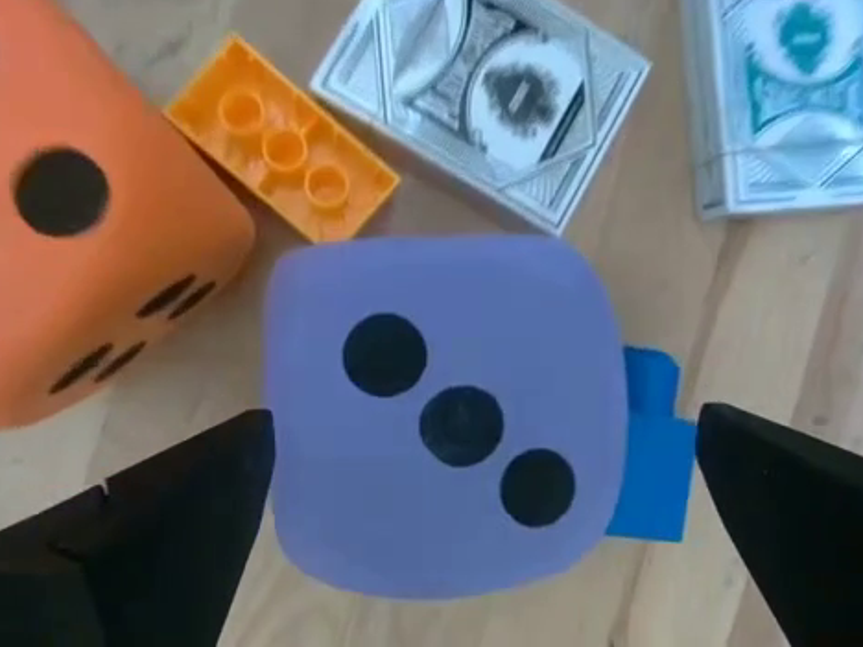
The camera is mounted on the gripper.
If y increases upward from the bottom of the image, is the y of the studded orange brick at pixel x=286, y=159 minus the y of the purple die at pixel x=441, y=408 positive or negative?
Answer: positive
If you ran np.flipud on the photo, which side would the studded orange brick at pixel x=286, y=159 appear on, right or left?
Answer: left
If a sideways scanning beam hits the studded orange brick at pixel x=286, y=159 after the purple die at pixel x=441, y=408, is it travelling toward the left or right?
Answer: left
